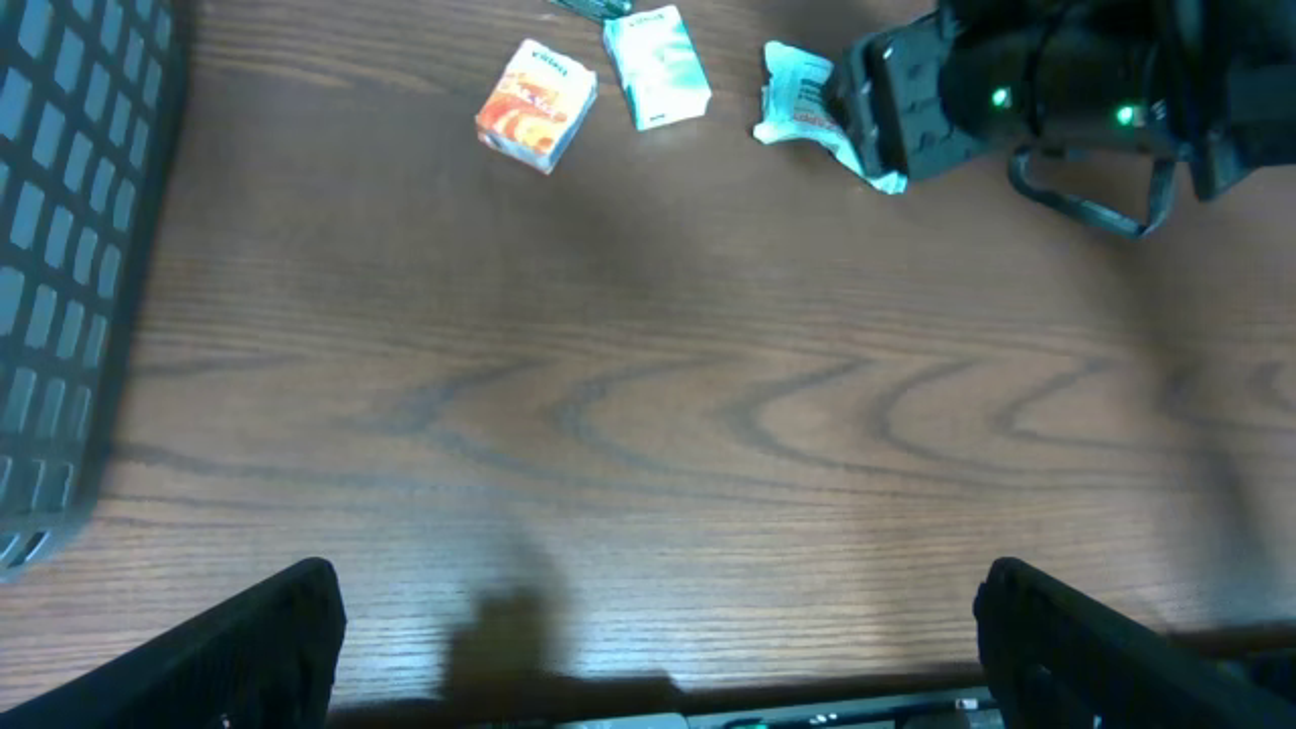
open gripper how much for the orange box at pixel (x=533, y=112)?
Around 5.6 cm across.

